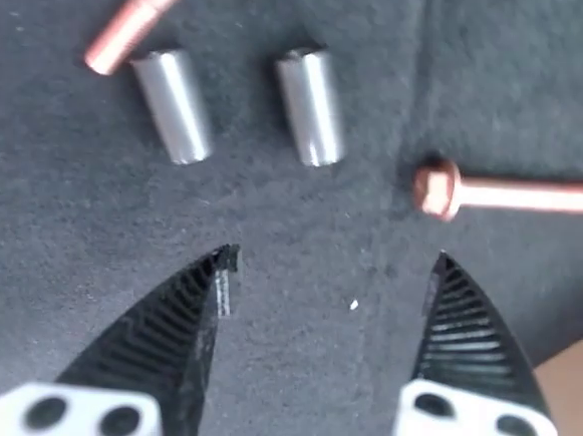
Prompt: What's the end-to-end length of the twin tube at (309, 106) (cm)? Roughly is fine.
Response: 4

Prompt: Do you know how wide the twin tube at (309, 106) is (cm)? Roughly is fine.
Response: 2

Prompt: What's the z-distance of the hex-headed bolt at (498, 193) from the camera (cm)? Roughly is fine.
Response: 18

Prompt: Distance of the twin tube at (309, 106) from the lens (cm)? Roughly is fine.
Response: 16

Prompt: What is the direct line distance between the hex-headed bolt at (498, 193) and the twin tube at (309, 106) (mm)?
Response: 87

